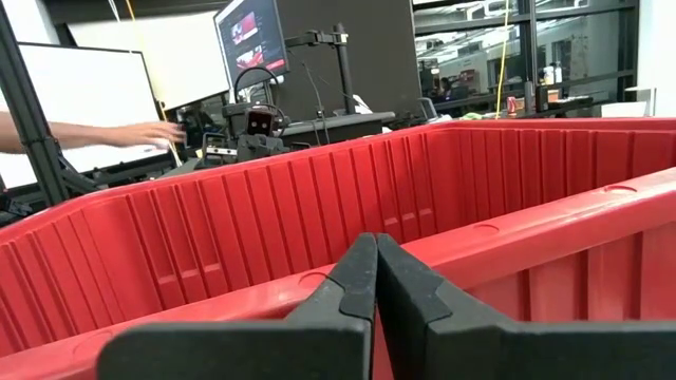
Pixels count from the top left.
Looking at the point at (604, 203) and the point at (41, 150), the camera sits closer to the point at (604, 203).
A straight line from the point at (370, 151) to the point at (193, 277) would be 10 inches long.
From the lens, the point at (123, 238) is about 13 inches away.
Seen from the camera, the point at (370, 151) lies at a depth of 16 inches.
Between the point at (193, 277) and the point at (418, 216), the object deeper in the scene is the point at (418, 216).
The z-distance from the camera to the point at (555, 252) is 5 inches.
